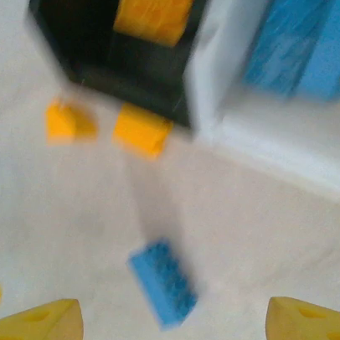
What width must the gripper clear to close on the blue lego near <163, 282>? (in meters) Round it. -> 0.04
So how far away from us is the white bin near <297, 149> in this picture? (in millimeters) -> 182
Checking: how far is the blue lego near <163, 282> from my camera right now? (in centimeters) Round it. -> 25
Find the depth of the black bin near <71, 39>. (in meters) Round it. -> 0.24
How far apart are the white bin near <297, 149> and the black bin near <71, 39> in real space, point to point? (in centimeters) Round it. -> 18
